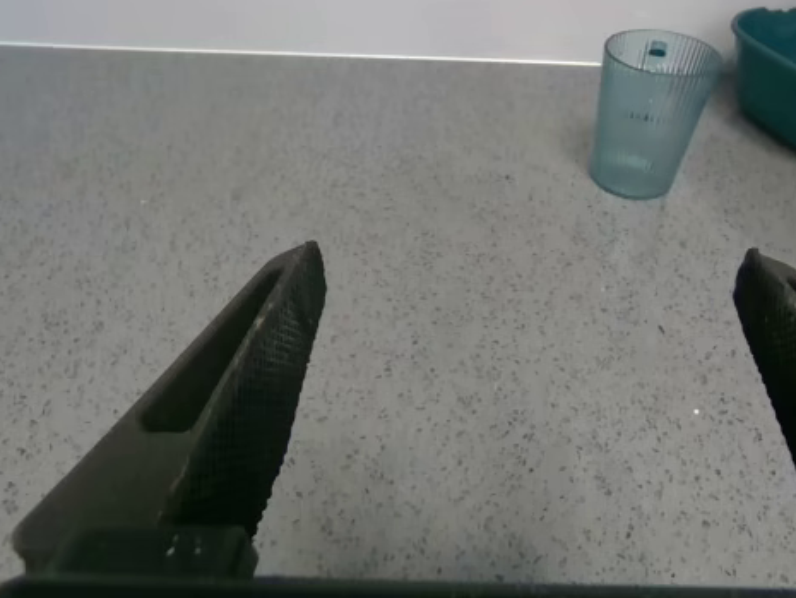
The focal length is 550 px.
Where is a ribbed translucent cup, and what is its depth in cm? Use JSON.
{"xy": [637, 134], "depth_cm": 40.7}
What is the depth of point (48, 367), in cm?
31.4
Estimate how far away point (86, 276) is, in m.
0.368
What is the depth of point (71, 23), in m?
0.611
